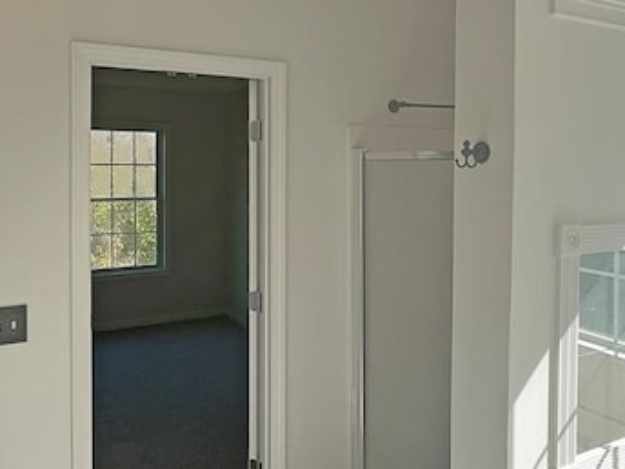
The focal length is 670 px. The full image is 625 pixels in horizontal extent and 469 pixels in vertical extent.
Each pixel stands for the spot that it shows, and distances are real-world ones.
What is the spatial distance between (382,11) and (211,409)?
9.48 feet

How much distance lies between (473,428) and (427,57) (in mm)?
1854

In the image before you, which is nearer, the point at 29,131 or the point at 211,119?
the point at 29,131

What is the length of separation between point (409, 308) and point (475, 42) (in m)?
1.18

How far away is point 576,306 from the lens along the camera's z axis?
1.84m

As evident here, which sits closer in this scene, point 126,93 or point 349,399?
point 349,399

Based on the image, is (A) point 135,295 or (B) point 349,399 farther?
(A) point 135,295

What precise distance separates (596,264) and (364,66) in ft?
4.66

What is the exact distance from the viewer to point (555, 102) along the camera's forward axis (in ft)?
5.94

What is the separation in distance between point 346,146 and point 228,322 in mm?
4724

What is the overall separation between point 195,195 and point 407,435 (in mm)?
4997

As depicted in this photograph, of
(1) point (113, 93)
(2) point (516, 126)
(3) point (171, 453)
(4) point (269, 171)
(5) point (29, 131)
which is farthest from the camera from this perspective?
(1) point (113, 93)

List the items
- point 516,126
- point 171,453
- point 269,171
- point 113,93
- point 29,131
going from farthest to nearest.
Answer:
1. point 113,93
2. point 171,453
3. point 269,171
4. point 29,131
5. point 516,126

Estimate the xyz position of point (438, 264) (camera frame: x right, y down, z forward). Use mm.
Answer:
(478, 118, 2543)

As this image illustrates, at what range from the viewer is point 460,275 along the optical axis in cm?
190

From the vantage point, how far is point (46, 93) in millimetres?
2226

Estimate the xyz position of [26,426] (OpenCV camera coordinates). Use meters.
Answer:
(-0.95, 0.64, 2.20)

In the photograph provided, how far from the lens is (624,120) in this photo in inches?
78.7

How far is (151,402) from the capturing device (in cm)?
475

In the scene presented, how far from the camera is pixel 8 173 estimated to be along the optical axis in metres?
2.16

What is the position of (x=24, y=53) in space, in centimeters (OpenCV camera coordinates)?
(-90, -56, 219)

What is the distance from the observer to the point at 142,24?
2410 mm

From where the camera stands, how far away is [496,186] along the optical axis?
1763 millimetres
